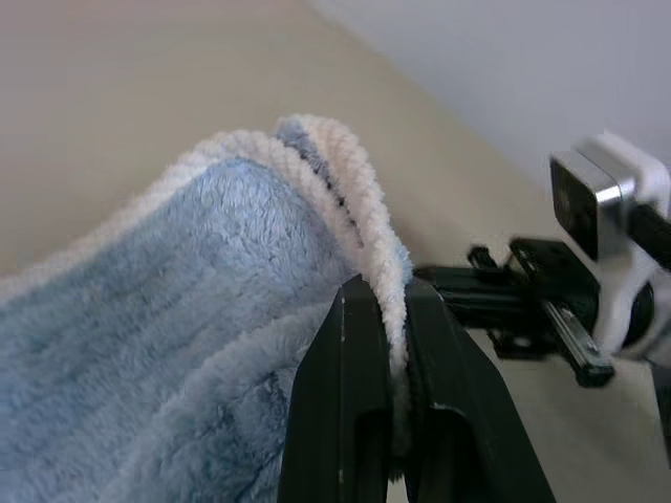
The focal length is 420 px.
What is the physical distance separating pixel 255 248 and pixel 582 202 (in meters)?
0.133

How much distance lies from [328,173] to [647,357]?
200 millimetres

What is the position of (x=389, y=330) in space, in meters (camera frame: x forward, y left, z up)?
(0.070, -0.009, -0.013)

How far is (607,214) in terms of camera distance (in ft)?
0.519

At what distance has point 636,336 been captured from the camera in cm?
18.9

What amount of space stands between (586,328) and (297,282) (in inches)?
5.65

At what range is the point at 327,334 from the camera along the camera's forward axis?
0.231 feet

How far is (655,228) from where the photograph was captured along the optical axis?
147mm

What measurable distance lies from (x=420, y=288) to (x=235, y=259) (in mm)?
63

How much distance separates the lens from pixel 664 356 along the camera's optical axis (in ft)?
0.654

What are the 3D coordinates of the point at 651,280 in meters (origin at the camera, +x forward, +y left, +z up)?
(0.177, -0.137, -0.012)

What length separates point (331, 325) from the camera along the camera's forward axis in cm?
7.2

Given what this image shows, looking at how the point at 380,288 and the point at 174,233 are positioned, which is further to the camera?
the point at 174,233

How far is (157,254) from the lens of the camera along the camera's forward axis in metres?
0.126

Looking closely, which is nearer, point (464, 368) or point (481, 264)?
point (464, 368)

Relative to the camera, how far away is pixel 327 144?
9.9cm

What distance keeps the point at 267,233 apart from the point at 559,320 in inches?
5.22

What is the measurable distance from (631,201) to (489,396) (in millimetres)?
136

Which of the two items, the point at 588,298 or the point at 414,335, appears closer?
the point at 414,335

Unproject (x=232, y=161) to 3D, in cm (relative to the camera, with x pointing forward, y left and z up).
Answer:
(12.0, 3.0, 2.6)

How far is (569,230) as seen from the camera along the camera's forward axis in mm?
189

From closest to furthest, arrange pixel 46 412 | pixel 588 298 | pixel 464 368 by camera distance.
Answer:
1. pixel 464 368
2. pixel 46 412
3. pixel 588 298

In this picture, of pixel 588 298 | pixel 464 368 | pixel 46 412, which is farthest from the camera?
pixel 588 298
